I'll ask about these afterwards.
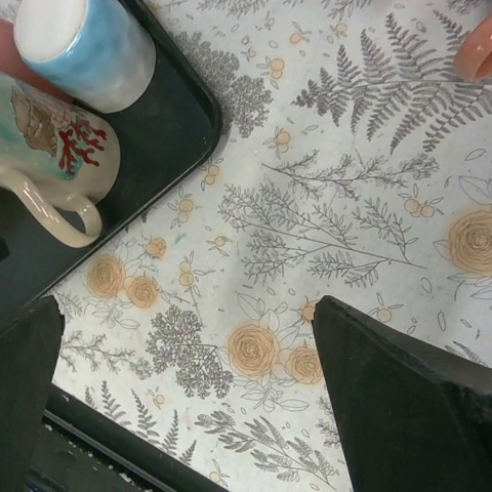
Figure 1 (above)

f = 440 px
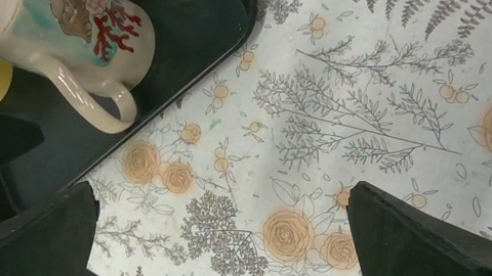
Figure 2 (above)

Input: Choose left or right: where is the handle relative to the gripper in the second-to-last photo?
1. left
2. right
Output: 1
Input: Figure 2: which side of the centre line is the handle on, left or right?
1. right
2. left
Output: 2
